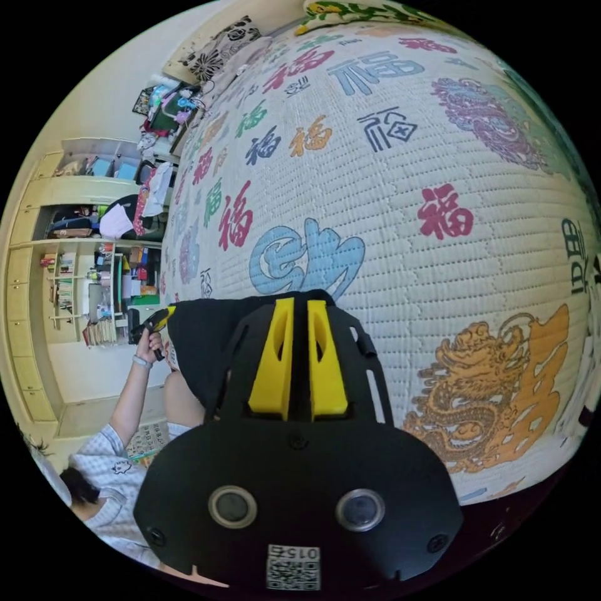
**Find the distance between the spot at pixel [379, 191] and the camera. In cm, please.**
12.2

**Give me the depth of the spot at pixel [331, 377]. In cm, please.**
6.8

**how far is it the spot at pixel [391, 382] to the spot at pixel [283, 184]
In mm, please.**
239

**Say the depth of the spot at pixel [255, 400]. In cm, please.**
6.0

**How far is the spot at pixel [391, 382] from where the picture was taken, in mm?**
125

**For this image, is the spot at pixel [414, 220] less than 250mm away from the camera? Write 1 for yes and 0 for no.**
1

